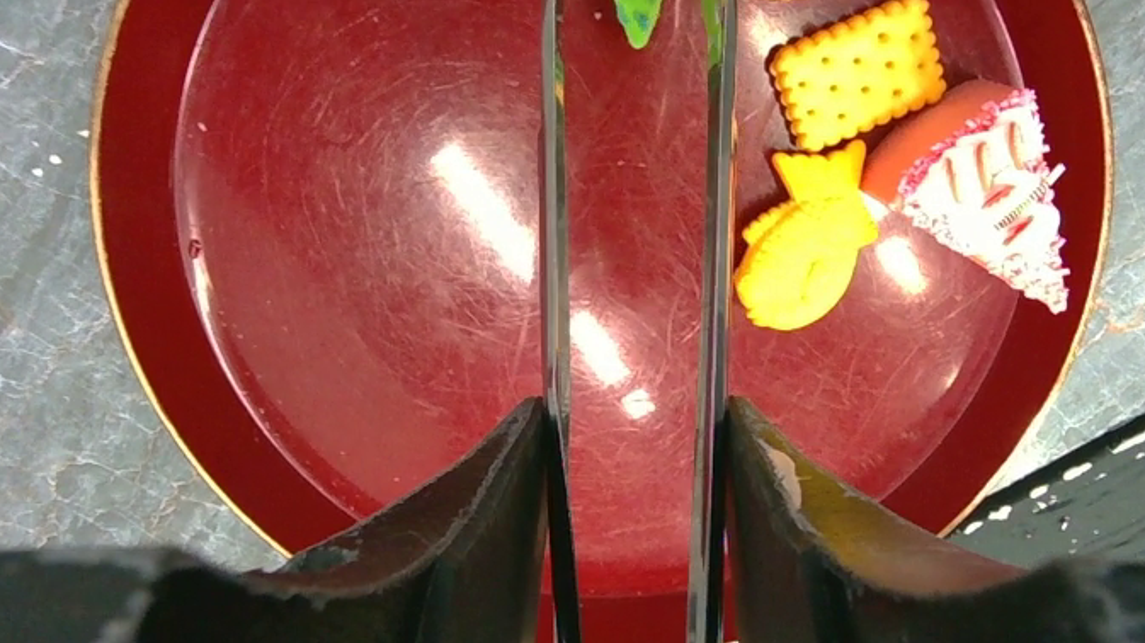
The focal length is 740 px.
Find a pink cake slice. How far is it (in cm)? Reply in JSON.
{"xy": [955, 170], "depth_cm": 20.0}
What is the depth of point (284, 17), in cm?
21.0
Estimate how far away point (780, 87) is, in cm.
21.9
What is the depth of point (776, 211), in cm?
23.0
